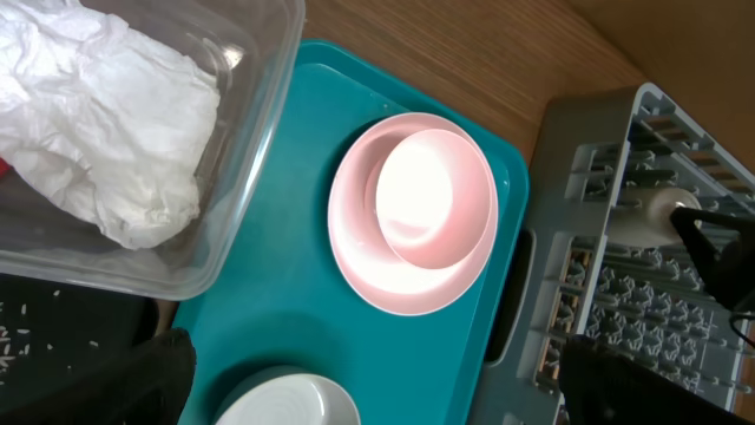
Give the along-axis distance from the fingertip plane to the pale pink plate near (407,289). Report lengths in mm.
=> About 232 millimetres
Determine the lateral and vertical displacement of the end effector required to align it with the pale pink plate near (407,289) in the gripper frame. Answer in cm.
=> Right: 2.8 centimetres, down: 15.9 centimetres
